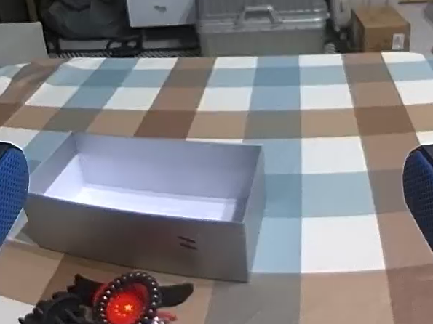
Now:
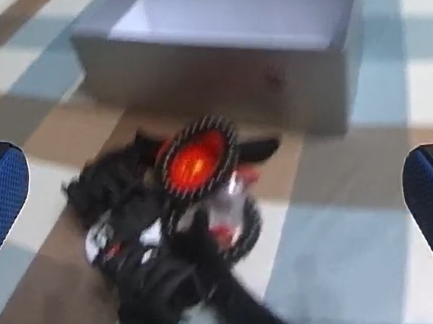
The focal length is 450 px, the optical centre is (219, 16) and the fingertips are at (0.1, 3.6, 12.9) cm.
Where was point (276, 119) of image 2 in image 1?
[190, 271]
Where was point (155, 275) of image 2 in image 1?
out of view
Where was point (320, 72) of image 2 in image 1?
[225, 236]
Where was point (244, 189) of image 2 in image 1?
out of view
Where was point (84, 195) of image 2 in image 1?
out of view
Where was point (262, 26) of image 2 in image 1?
[179, 188]
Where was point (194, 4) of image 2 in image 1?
[122, 166]
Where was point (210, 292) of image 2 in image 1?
out of view
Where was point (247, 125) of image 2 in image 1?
[166, 275]
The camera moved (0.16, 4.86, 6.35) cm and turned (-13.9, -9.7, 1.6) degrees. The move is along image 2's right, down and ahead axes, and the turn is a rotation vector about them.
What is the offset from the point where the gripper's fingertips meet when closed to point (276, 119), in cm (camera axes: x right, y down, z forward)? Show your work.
In image 1: (190, 271)
Lens distortion: too large to triangulate
Depth ≈ 26.5 cm
Right of the camera = (x − centre x) × depth ÷ focal length = (276 − 219) × 26.5 ÷ 450 = 3.4 cm
Down from the camera = (y − centre y) × depth ÷ focal length = (119 − 16) × 26.5 ÷ 450 = 6.1 cm
From the fingertips = (right, down, depth) − fingertips = (3.4, 6.1, 26.5) − (0.1, 3.6, 12.9) = (3.3, 2.5, 13.6) cm
Between the fingers? no
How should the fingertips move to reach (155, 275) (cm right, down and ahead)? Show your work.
In image 1: out of view, so can't triangulate
Depth ≈ 15.3 cm
Right of the camera ≈ -2.5 cm
Down from the camera ≈ 10.1 cm
From the fingertips = (right, down, depth) − fingertips = (-2.5, 10.1, 15.3) − (0.1, 3.6, 12.9) = (-2.6, 6.5, 2.4) cm
Between the fingers? no
